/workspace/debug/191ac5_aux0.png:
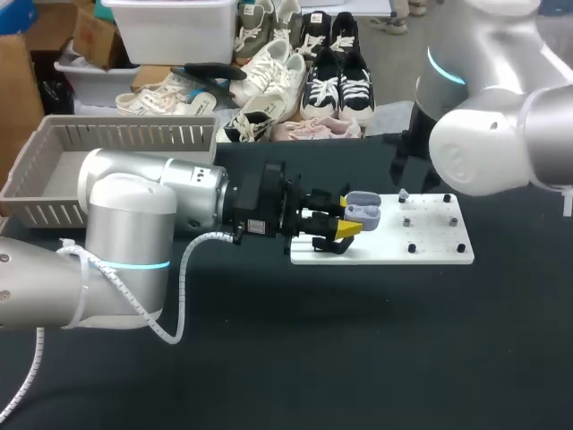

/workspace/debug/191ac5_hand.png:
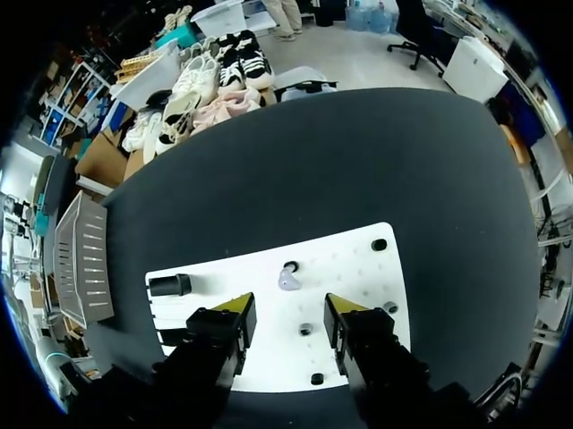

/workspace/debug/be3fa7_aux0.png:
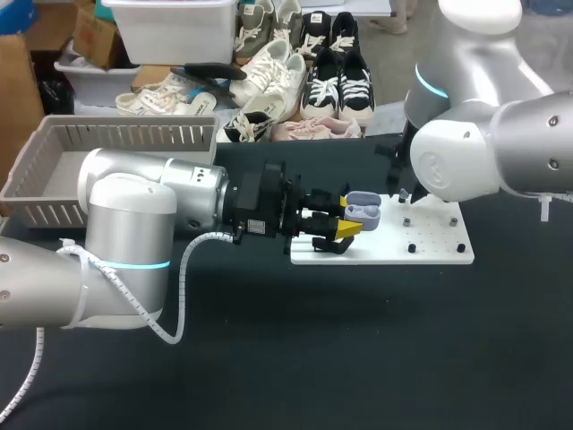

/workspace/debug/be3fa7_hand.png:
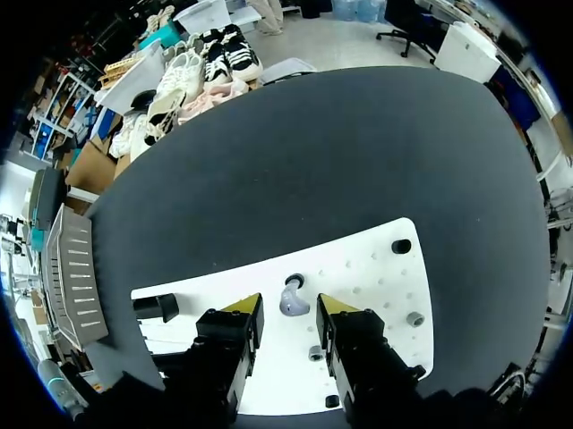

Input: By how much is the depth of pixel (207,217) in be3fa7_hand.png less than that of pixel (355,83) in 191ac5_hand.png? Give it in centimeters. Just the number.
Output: 93.4
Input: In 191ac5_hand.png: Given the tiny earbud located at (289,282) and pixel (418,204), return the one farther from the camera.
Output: pixel (418,204)
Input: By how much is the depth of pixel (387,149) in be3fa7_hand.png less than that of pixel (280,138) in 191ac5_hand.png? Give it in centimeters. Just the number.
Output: 6.1
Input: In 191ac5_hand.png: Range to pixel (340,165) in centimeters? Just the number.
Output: 18.7
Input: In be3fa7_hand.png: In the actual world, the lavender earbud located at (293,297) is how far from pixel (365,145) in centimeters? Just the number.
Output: 13.6
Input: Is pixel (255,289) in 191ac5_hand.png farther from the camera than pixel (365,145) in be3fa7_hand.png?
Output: Yes
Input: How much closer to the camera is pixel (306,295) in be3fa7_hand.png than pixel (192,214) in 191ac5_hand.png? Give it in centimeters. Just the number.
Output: 7.6
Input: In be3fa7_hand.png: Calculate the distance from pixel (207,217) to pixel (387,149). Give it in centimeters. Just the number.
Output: 17.3
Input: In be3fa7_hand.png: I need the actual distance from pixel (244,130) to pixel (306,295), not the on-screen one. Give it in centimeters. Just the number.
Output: 16.1
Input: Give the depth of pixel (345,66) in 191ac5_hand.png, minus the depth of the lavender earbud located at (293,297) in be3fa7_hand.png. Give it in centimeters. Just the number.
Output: 104.4
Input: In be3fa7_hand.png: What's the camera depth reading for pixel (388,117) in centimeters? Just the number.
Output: 14.7
